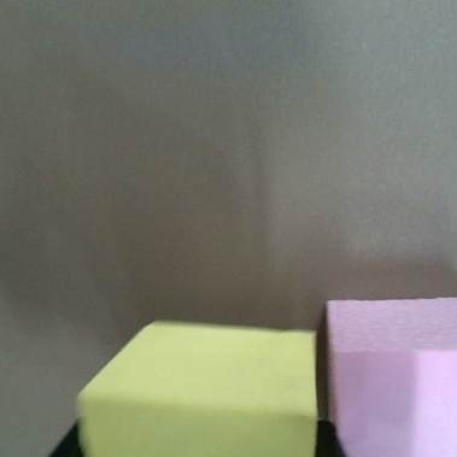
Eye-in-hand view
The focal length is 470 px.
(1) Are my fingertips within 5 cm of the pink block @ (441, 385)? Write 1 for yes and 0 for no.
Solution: 0
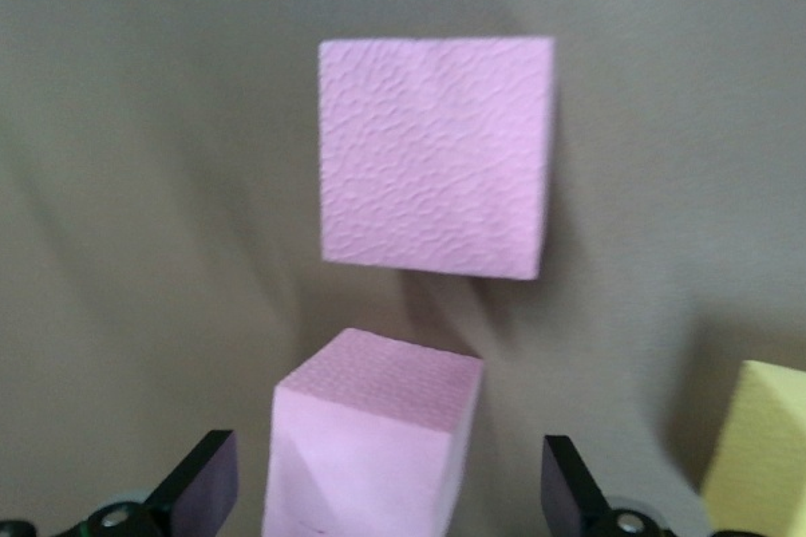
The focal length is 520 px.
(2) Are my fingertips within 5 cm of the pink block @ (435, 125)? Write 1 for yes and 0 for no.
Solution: 0
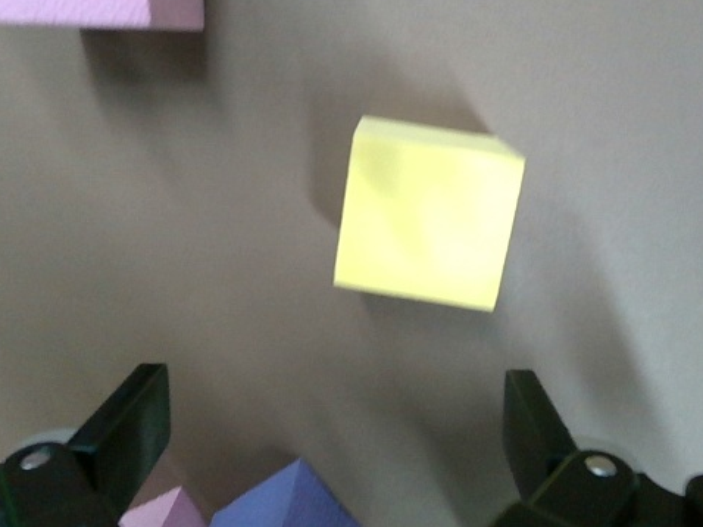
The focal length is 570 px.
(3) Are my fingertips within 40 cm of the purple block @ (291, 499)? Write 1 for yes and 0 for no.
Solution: 1
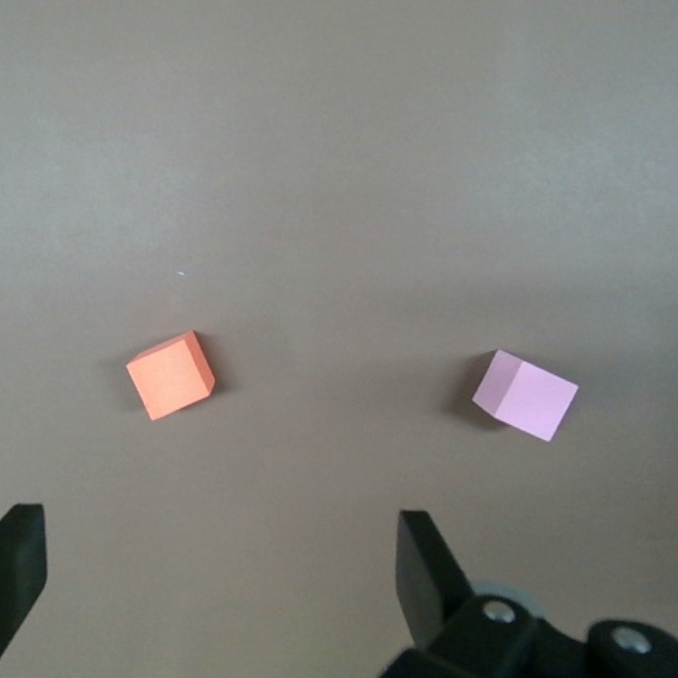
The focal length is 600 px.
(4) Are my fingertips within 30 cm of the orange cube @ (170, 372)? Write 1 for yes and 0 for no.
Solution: 0
